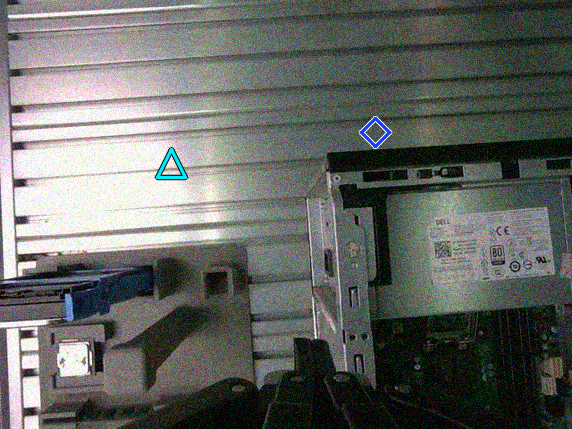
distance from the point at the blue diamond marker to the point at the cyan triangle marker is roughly 0.22 m
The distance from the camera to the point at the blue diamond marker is 0.38 m.
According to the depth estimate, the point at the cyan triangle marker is 0.38 m from the camera.
